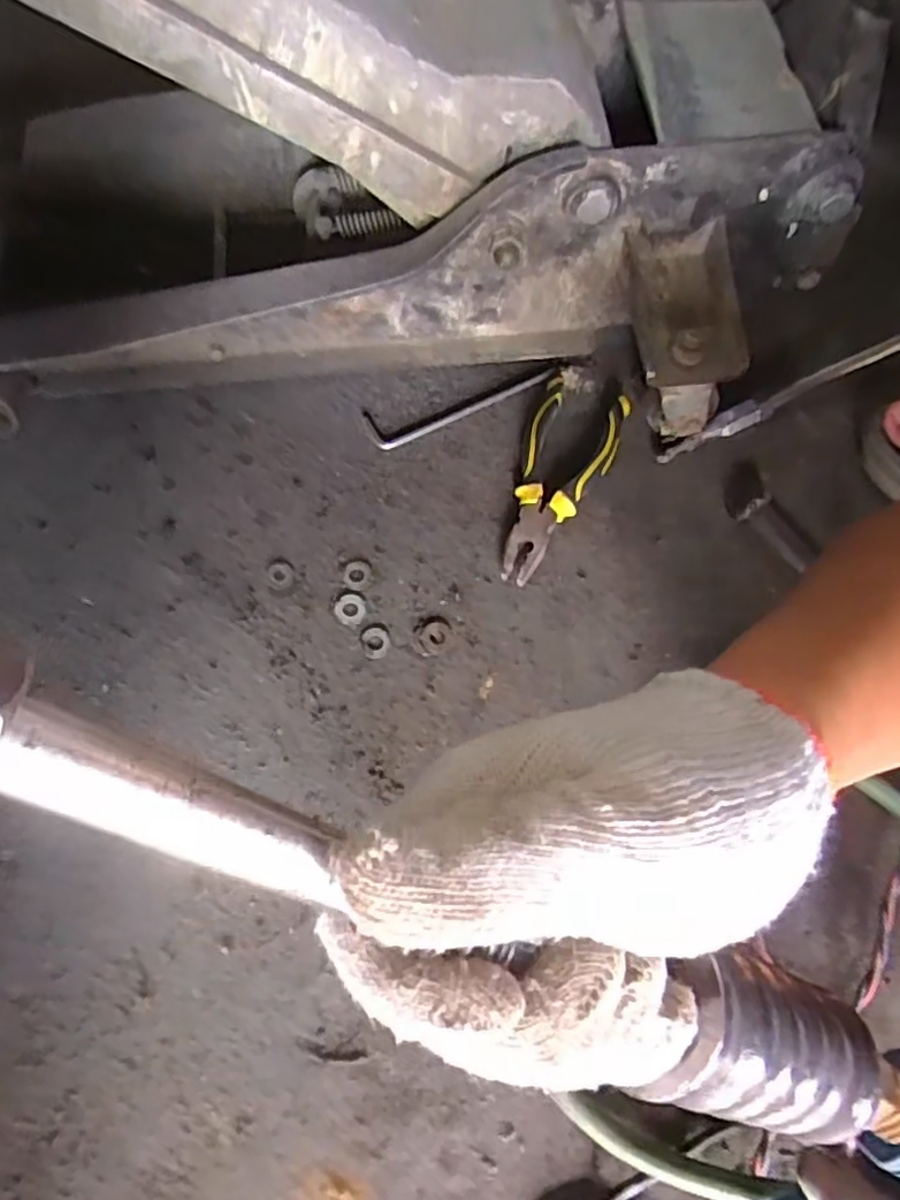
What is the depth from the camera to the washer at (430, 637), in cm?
56.0
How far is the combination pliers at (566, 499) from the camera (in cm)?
59.9
